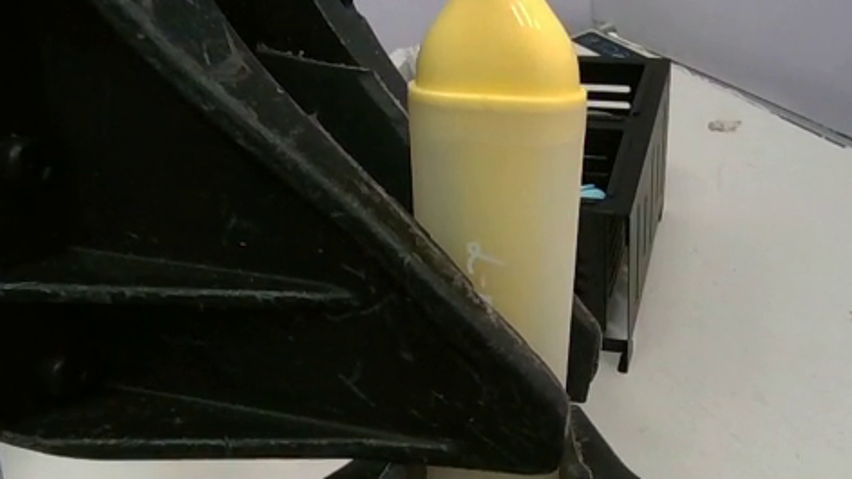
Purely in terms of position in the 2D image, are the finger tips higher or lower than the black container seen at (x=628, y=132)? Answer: lower
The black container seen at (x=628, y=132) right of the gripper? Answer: yes
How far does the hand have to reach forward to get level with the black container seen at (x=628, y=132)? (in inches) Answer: roughly 11.6 inches
